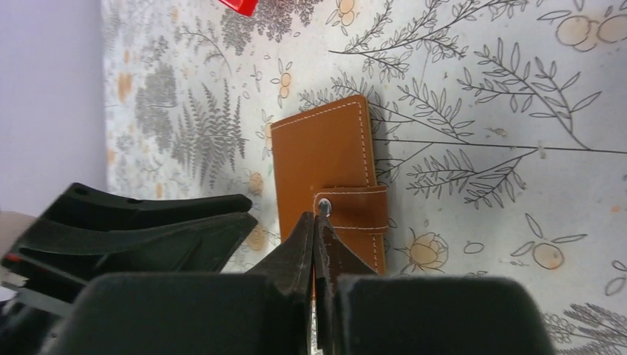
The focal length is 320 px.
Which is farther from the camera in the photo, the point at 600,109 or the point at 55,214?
the point at 55,214

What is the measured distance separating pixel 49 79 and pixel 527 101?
71.4cm

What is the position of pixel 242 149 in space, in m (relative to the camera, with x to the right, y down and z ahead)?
(-0.059, -0.025, 0.254)

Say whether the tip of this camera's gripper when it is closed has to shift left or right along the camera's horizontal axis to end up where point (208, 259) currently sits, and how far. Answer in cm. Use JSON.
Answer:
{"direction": "left", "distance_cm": 7.0}

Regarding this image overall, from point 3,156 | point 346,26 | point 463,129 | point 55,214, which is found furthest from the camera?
point 3,156

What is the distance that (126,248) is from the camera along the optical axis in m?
0.180

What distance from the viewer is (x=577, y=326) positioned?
0.108 m

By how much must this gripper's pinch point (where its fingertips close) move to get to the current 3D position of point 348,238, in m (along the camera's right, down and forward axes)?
(0.016, 0.009, 0.005)

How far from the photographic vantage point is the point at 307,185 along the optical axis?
0.582ft

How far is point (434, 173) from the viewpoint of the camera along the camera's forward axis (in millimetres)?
142

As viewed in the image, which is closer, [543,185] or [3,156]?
[543,185]

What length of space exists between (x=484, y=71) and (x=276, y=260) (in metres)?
0.106

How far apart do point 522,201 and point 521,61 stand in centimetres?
5.1

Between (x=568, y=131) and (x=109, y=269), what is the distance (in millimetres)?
229

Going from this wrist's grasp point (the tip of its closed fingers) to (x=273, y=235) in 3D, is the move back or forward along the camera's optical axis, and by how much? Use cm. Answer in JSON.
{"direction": "forward", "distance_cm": 8.2}

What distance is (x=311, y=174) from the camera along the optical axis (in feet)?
0.571

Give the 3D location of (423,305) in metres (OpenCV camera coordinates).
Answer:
(0.010, 0.012, 0.031)

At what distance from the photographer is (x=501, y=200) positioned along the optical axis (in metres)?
0.123

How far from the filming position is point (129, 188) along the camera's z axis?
19.60 inches

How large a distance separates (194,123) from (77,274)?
17.8 cm

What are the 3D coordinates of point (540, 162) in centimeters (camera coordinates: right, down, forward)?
(8.0, -0.7, 11.3)

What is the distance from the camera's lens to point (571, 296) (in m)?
0.109

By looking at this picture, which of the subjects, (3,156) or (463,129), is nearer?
(463,129)

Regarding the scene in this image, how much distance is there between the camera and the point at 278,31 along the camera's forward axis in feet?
0.694

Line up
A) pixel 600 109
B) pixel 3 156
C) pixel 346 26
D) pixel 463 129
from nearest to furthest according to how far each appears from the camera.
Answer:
1. pixel 600 109
2. pixel 463 129
3. pixel 346 26
4. pixel 3 156

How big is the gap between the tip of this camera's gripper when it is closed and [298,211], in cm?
3.7

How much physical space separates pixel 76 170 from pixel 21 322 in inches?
20.46
